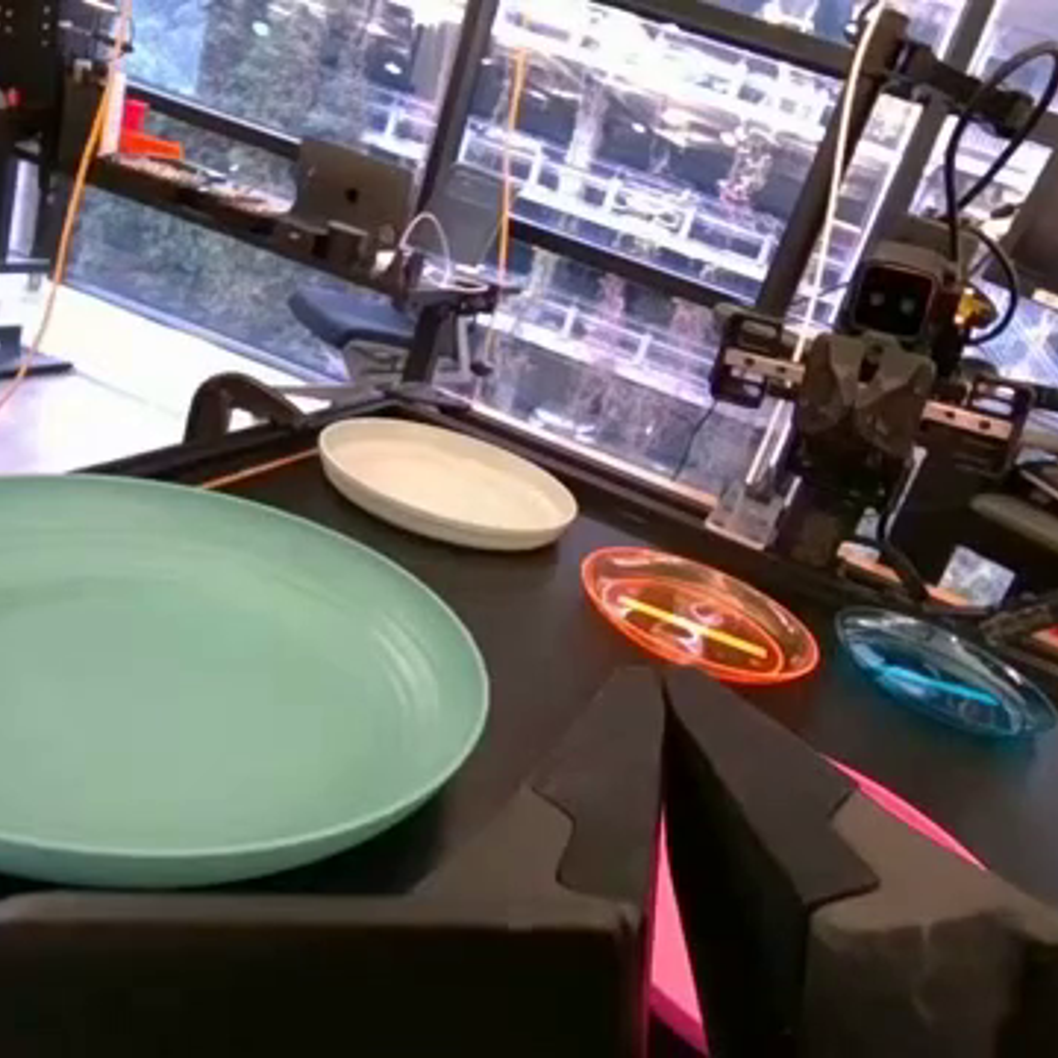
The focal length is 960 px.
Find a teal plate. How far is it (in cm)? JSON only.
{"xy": [101, 677], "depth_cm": 36.7}
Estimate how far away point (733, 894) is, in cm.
7.5
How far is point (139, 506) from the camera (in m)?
0.440
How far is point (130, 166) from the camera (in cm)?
191.3
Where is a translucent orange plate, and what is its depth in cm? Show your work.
Position in the image: (689, 612)
Edges: (582, 571), (814, 664)
Size in the image = √((814 - 582)² + (664 - 571)²) = 250 px
Actual size ≈ 15.4 cm
Depth = focal length × actual size / size in the image = 960 × 15.4 / 250 = 59.1 cm
